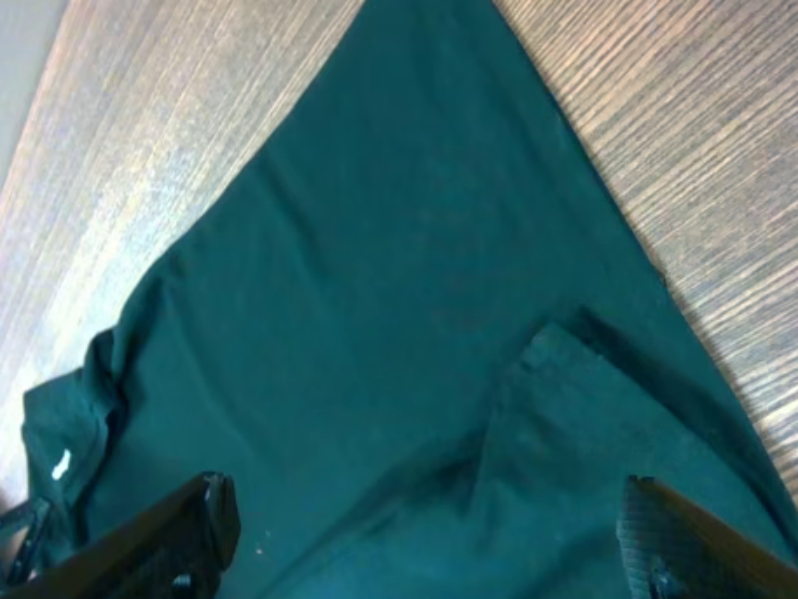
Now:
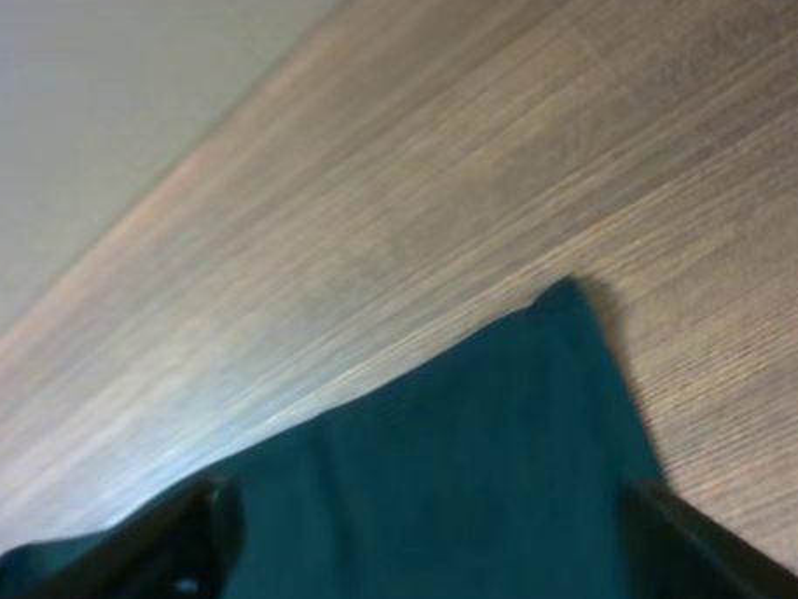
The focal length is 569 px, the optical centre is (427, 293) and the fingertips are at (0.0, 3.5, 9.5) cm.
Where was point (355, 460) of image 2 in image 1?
[299, 171]
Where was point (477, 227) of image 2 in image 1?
out of view
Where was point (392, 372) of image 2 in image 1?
[308, 86]
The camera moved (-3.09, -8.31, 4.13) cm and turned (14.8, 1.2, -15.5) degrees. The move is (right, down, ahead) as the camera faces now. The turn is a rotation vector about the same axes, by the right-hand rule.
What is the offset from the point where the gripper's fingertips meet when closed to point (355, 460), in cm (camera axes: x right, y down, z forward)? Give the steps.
Same point in image 1: (299, 171)
Lens distortion: small
Without the rotation = (299, 171) rotated by (-14.8, -1.2, 15.5) degrees = (307, 287)
Disparity in y = 287 - 460 = -173 px
Pixels from centre = 287 - 293 = -6 px
Depth = (focal length × move down - pixels from centre × move ahead) / disparity = (569 × (-8.31) - (-6) × 4.13) / (-173) = (-4728.39 - (-24.78)) / (-173) = -4703.61 / (-173) = 27.2 cm
Right of the camera = (x - centre x) × depth / focal length = (355 - 427) × 27.2 / 569 = -3.4 cm
Down from the camera = (y - centre y) × depth / focal length = (460 - 293) × 27.2 / 569 = 8.0 cm
From the fingertips = (right, down, depth) - fingertips = (-3.4, 8.0, 27.2) - (0.0, 3.5, 9.5) = (-3.4, 4.5, 17.7) cm
Between the fingers? no
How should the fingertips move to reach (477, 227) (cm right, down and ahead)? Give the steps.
Same point in image 1: out of view, so can't triangulate
Depth by eye ≈ 27.7 cm
Right of the camera = (x - centre x) × depth / focal length = (477 - 427) × 27.7 / 569 = 2.4 cm
Down from the camera = (y - centre y) × depth / focal length = (227 - 293) × 27.7 / 569 = -3.2 cm
From the fingertips = (right, down, depth) - fingertips = (2.4, -3.2, 27.7) - (0.0, 3.5, 9.5) = (2.4, -6.7, 18.2) cm
Between the fingers? no
